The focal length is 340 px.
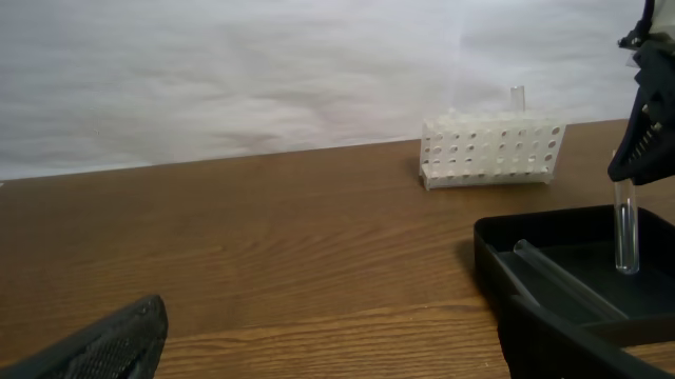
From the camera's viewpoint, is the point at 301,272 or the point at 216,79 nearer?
the point at 301,272

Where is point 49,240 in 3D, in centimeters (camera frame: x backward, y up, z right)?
(-44.1, -6.5, -36.6)

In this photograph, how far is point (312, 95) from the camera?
0.592m

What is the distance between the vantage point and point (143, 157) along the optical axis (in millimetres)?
619

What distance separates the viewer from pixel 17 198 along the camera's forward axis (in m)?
0.547

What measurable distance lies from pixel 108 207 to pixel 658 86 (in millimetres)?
626

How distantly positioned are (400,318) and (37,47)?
2.100ft

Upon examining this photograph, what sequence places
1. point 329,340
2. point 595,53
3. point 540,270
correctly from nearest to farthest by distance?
point 329,340 < point 540,270 < point 595,53

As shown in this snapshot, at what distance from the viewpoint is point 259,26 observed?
52.9 cm

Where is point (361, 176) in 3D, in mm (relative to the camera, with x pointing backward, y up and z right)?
(-538, 22, 50)

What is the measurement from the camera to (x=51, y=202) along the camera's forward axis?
1.738ft

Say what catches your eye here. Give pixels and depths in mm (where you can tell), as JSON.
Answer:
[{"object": "upright clear test tube", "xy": [624, 225]}, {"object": "white test tube rack", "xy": [490, 150], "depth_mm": 464}, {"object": "black tray", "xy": [559, 237], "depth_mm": 357}, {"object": "pale wall", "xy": [265, 63], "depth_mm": 558}]

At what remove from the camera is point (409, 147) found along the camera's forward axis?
621mm

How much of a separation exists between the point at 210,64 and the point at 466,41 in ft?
1.400

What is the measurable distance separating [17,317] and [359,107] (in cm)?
53.0

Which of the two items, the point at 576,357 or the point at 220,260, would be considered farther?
the point at 220,260

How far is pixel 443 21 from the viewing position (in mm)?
553

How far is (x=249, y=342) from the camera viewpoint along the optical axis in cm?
28.9
